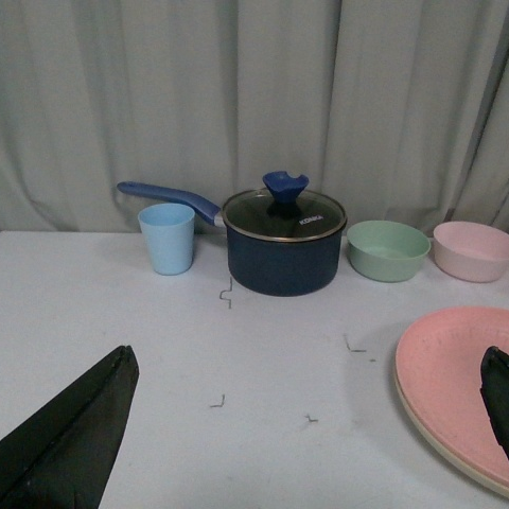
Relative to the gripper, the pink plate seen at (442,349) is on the right.
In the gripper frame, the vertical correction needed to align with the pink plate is 24.5 cm down.
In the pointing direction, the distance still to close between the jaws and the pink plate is 27.2 cm.
